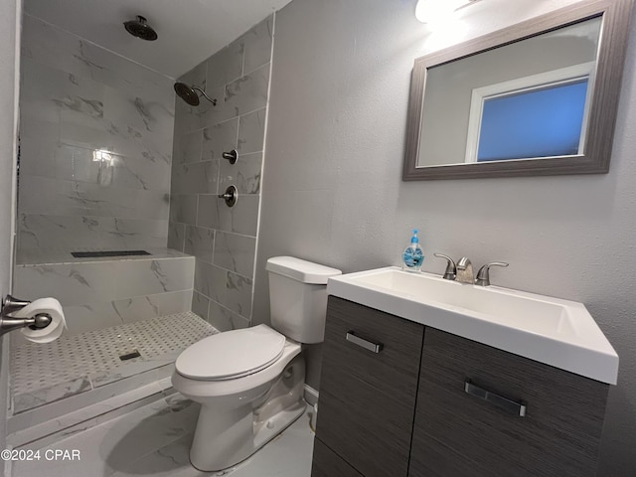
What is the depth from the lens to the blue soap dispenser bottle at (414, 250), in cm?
106.1
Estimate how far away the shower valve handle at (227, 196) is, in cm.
192.8
